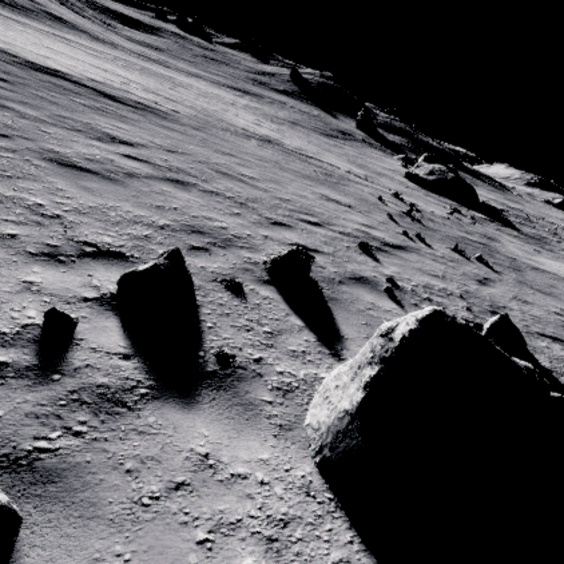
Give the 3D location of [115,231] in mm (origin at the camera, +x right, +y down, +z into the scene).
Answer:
(-2024, -618, 5446)

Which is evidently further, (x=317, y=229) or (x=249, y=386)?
(x=317, y=229)

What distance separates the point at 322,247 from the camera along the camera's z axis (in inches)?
314

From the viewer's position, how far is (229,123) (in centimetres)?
2060

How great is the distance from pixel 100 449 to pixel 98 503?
0.35 meters

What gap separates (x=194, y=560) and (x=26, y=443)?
3.70ft

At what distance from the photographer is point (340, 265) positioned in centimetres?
741

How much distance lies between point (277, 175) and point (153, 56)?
48.7 m

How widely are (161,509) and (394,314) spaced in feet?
15.1

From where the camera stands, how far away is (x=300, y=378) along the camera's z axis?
3913 mm

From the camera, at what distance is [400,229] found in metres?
12.4

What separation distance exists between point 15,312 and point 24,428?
122 cm

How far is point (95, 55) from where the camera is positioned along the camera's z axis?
85.3 feet

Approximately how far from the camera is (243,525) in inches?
94.4

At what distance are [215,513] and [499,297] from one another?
8771mm

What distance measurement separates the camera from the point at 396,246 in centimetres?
1023

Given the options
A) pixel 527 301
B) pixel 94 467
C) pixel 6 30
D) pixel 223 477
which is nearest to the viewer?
pixel 94 467

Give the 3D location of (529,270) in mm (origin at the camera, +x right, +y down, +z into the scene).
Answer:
(8526, -401, 14058)

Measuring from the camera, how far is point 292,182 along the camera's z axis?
12.8m

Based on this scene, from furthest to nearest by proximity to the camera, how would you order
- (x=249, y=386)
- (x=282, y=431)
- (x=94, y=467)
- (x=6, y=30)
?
(x=6, y=30) > (x=249, y=386) > (x=282, y=431) > (x=94, y=467)

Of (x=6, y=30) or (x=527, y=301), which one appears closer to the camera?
(x=527, y=301)

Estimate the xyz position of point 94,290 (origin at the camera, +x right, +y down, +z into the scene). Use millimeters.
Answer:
(-1708, 79, 4077)

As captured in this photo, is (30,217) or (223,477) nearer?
(223,477)
